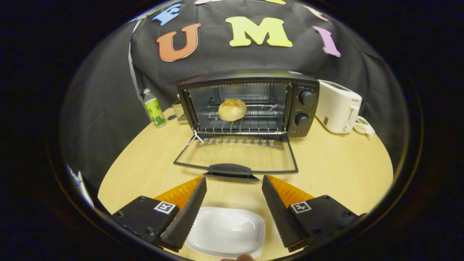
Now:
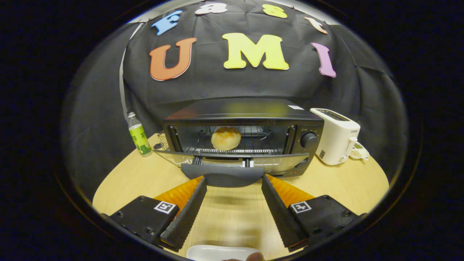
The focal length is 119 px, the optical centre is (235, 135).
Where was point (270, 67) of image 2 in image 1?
[274, 45]
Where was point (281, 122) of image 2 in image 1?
[279, 80]
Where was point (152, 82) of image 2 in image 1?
[162, 63]
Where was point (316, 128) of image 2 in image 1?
[313, 87]
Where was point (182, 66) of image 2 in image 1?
[190, 47]
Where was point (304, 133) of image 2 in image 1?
[301, 91]
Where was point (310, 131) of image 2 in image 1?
[307, 89]
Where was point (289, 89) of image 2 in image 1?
[294, 63]
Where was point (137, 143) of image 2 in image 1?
[152, 114]
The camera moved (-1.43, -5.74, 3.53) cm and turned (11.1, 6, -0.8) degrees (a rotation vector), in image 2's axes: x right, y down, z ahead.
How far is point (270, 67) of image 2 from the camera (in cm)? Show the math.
Match in image 1: (274, 45)
Lens distortion: too large to triangulate
Depth ≈ 49.3 cm
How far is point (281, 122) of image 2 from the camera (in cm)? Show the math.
Match in image 1: (279, 80)
Lens distortion: too large to triangulate
Depth ≈ 19.2 cm
